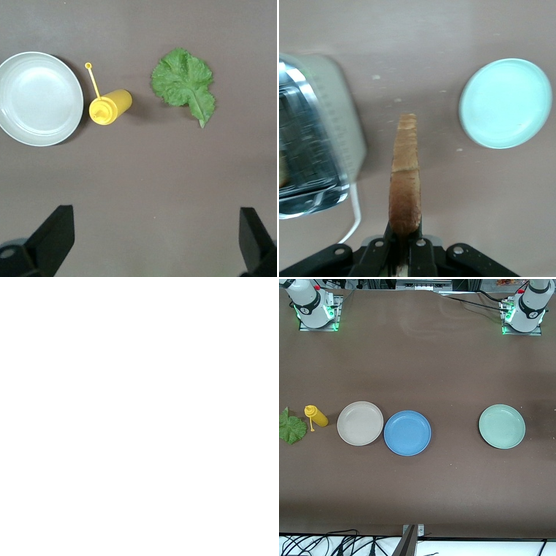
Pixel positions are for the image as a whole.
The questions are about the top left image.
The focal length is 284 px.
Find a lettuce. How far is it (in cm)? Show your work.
Position in the image: (185, 83)
Edges: (158, 64), (214, 102)
Span in pixels = √((214 − 158)² + (102 − 64)²) = 68 px
Real span ≈ 14.2 cm
Depth = focal length × real span ÷ span in pixels = 284 × 14.2 ÷ 68 = 59.3 cm
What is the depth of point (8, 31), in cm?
58.5
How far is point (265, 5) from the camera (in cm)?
56.5
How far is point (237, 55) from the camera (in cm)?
58.4
